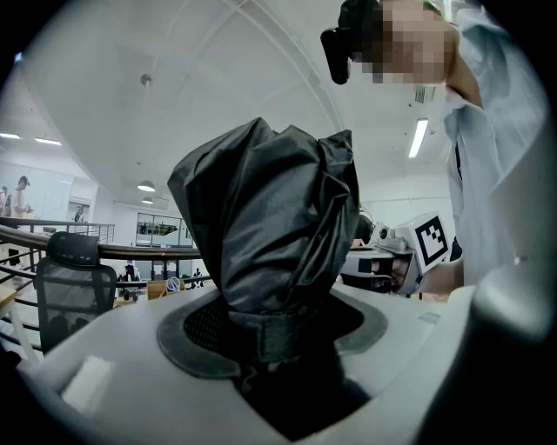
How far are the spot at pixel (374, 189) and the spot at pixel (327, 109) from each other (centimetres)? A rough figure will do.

Around 298 centimetres.

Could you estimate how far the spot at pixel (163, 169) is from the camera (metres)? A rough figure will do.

Around 3.68 metres.

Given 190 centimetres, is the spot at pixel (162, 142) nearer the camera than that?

No.

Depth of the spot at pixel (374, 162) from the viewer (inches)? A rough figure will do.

Around 134 inches.

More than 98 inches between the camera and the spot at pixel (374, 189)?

Yes.

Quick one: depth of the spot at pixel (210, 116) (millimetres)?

Around 2263 millimetres.

